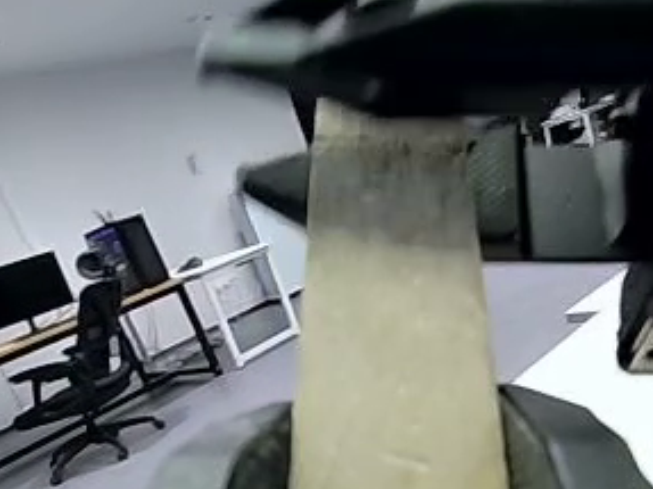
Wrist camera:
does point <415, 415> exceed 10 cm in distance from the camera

no

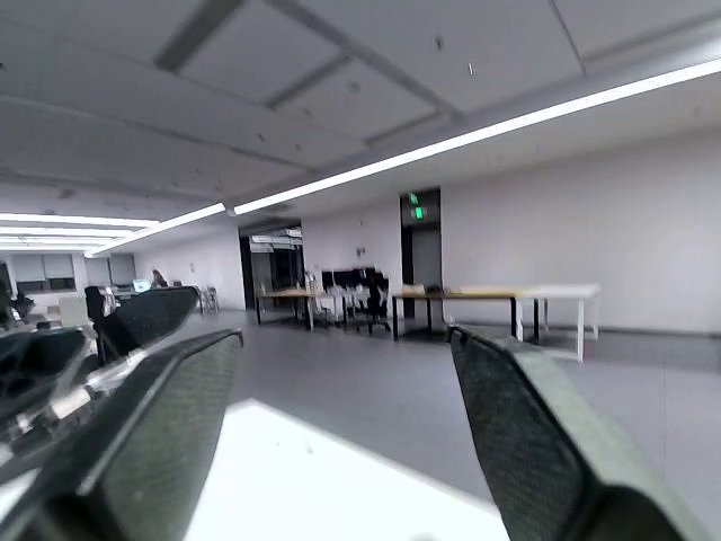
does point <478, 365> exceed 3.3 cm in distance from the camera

yes

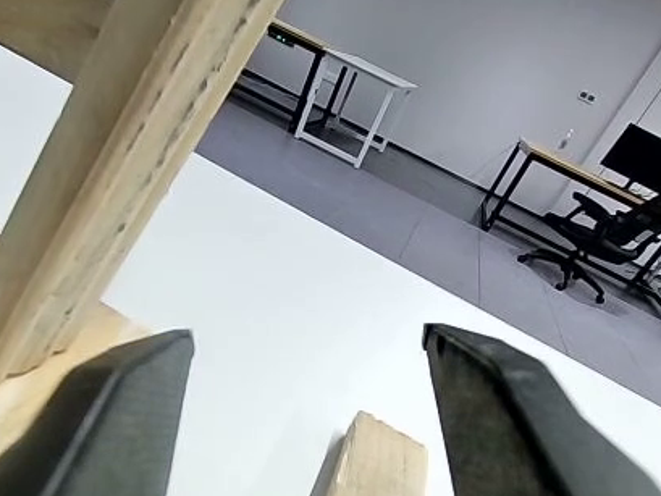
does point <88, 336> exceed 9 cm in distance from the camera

yes

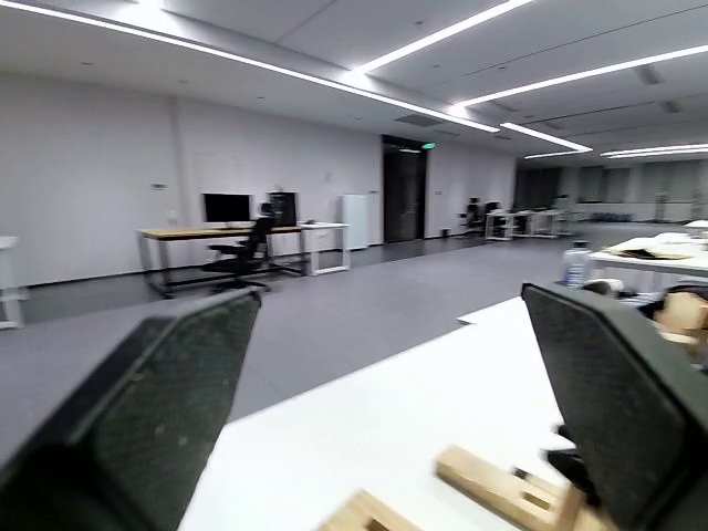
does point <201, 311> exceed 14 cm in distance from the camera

no

